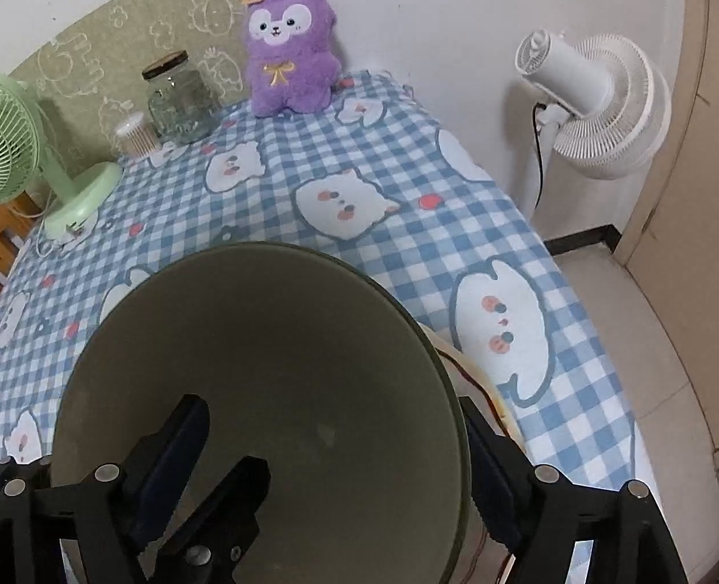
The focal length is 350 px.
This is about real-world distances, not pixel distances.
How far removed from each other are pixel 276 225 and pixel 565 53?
1.628 feet

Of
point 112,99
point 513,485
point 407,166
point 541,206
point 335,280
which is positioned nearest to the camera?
point 513,485

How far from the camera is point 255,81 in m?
0.41

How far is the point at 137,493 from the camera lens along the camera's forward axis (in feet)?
0.19

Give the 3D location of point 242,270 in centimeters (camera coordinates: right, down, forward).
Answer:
(-3.5, -0.7, 10.1)

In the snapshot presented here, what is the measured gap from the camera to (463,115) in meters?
0.64

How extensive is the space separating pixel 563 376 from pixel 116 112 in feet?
2.27

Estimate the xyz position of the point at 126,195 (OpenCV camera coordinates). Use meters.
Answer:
(-0.325, -0.142, 0.410)

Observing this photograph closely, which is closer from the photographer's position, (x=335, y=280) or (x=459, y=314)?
(x=335, y=280)

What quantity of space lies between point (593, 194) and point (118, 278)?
122.9 cm

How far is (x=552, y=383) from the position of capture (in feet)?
0.64

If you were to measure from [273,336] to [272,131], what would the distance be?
0.39m

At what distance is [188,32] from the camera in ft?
1.28

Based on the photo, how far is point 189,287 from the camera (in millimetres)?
105

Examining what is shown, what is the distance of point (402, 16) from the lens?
459 mm

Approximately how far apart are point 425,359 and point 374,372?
0.02 metres

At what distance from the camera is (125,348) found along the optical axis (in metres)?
0.10

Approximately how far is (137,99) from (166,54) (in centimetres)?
9.5

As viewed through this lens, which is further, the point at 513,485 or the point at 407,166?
the point at 407,166

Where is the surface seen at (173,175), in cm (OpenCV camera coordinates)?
(-24.5, -16.0, 41.1)

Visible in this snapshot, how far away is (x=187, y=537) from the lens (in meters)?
0.07

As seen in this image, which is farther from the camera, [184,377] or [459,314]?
[459,314]

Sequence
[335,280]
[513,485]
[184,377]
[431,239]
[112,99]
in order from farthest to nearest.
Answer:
[112,99], [431,239], [184,377], [335,280], [513,485]
